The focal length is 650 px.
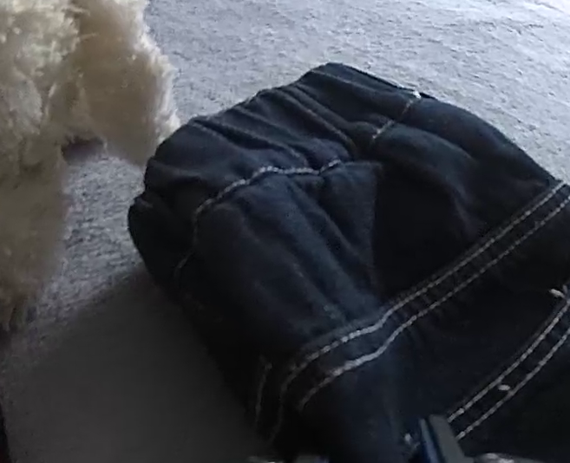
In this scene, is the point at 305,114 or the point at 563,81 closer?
the point at 305,114

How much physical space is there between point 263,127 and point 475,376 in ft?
0.32

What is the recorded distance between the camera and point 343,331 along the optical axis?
5.58 inches

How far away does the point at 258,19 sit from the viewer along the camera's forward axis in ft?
1.26

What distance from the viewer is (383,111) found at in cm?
21.1

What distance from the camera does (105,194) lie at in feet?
0.78

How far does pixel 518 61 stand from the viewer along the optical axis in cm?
41.9

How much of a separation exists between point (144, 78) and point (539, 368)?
0.14 meters

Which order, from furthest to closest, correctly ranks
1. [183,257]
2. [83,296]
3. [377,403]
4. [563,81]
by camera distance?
[563,81], [83,296], [183,257], [377,403]

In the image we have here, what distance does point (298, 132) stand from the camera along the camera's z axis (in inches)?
7.74

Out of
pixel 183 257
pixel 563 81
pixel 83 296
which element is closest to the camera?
pixel 183 257

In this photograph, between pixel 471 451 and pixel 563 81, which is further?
pixel 563 81

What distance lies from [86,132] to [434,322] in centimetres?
12.0

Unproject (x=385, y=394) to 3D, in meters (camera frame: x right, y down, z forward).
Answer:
(0.022, 0.036, 0.139)

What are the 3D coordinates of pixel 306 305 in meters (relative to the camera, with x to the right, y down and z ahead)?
(0.005, 0.017, 0.145)

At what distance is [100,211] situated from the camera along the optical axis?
9.09 inches

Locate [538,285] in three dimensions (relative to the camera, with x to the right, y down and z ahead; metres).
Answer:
(0.081, 0.017, 0.196)

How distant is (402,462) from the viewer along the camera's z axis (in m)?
0.13

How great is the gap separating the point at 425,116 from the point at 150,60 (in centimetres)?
9.2

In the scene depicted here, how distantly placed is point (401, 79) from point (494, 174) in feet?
0.53

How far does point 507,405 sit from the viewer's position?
0.562 ft

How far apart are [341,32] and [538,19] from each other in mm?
228

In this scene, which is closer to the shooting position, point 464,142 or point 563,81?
point 464,142
